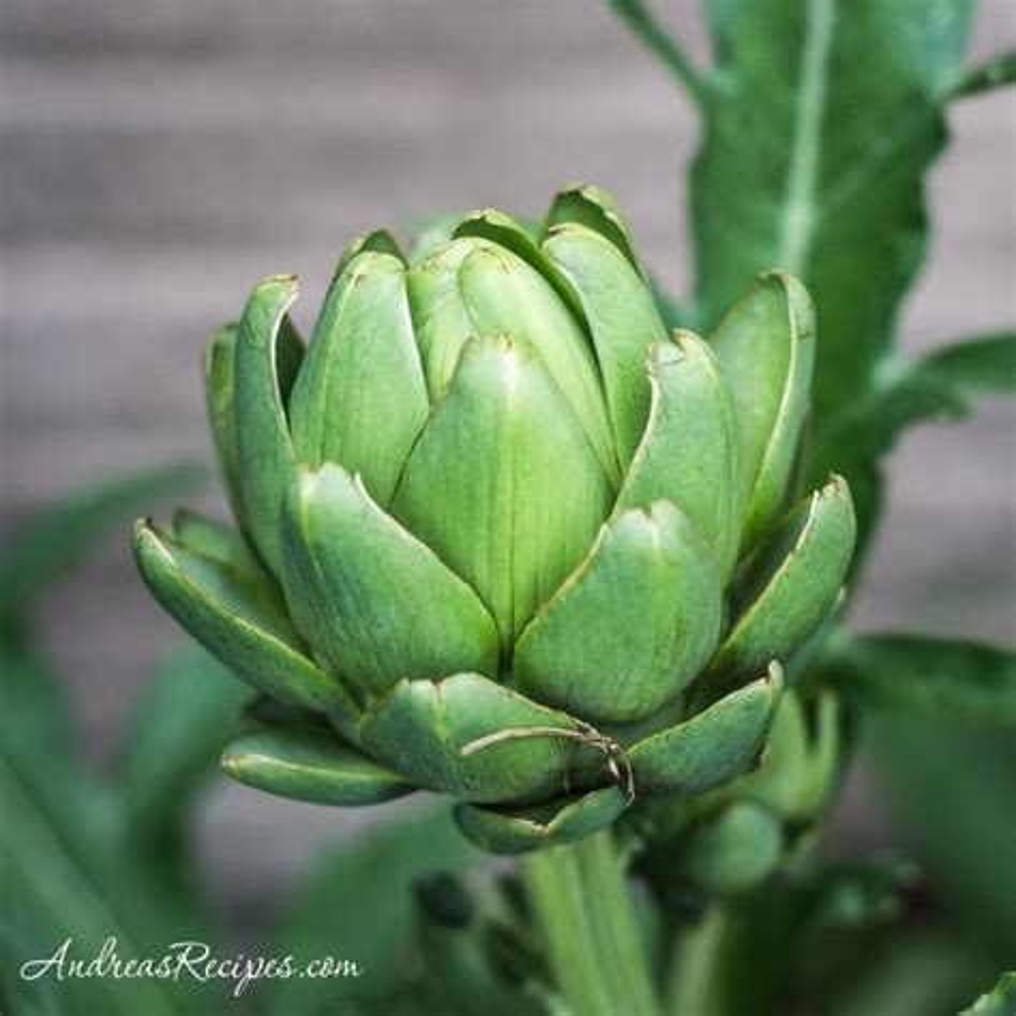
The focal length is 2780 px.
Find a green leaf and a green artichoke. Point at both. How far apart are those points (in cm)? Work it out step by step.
Green leaf: at (504, 483), depth ≈ 38.2 cm
Green artichoke: at (509, 528), depth ≈ 38.4 cm
Offset across the image ≈ 0.6 cm
Depth offset = 38.4 − 38.2 = 0.2 cm
Total distance = √(offset across the image² + depth offset²) = √(0.6² + 0.2²) = 0.6 cm
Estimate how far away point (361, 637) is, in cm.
38.8
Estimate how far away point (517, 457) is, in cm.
38.1
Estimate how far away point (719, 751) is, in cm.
38.9
